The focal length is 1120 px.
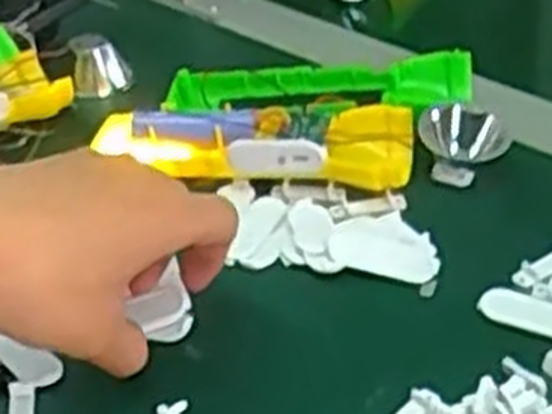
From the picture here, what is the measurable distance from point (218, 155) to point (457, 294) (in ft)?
0.499

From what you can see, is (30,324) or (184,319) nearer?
(30,324)

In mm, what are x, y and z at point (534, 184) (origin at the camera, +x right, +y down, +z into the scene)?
(126, -11, 545)

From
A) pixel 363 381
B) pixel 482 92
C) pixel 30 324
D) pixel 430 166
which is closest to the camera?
pixel 30 324

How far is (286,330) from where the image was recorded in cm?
48.6

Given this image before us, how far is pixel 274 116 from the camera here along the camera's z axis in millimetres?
569

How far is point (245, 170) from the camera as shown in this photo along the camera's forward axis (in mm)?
554

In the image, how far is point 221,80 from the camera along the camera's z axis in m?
0.626

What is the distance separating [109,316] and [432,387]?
0.132m

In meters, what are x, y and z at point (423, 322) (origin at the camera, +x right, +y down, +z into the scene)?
(0.063, 0.050, 0.479)

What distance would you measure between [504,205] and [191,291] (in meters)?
0.159

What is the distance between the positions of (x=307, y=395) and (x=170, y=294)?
0.261 ft

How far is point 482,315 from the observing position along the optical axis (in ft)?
1.561

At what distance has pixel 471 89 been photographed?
0.623 m

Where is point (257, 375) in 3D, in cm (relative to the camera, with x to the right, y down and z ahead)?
(-0.8, 7.0, 46.4)

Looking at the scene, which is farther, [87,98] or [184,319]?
[87,98]

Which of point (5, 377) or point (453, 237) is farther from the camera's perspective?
point (453, 237)

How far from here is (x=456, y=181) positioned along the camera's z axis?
0.561m

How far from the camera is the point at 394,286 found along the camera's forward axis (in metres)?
0.498

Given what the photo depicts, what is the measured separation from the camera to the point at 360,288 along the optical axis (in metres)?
0.500

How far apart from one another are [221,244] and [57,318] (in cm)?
8.9

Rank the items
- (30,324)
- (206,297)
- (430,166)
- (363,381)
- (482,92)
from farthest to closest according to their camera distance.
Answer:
(482,92) > (430,166) > (206,297) > (363,381) > (30,324)

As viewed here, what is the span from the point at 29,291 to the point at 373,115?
0.775 feet
